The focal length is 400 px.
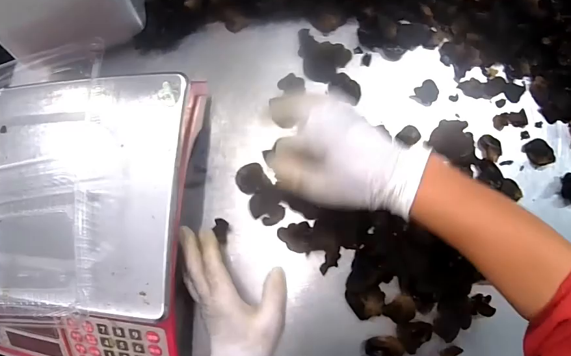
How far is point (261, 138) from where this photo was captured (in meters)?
0.439

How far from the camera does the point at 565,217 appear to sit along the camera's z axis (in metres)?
0.414

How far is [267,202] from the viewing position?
0.419m

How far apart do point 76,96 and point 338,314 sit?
1.139 feet

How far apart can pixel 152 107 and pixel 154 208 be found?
3.57 inches

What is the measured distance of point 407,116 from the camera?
438 millimetres

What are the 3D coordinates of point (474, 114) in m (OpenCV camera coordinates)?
(0.226, -0.082, 0.440)

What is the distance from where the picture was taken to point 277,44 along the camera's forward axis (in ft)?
1.523

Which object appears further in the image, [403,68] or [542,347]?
[403,68]

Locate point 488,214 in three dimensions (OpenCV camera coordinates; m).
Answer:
(0.144, 0.023, 0.258)

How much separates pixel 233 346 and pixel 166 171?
0.543 ft

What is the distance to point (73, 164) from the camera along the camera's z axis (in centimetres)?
33.4

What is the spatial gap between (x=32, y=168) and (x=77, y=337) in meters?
0.178

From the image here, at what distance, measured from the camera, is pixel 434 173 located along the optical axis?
11.15 inches

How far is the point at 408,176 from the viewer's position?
29.0 cm

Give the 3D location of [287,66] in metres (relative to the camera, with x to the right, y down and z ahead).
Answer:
(0.002, -0.131, 0.457)

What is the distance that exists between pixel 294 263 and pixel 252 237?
0.167ft

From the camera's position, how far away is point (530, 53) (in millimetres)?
426

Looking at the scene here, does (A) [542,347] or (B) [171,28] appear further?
(B) [171,28]

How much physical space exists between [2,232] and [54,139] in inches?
4.28
